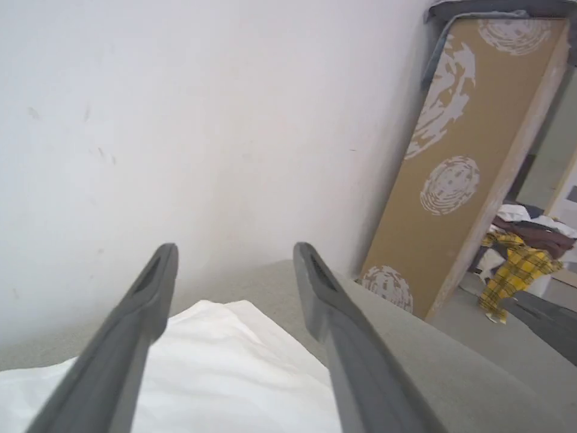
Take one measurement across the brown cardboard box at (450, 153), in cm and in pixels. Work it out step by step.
Actual span ≈ 30.8 cm
Opposite edges: (411, 139), (514, 177)
Span in the image = √((514 - 411)² + (177 - 139)²) = 110 px
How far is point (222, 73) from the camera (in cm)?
51.7
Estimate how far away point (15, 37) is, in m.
0.334
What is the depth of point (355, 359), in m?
0.064
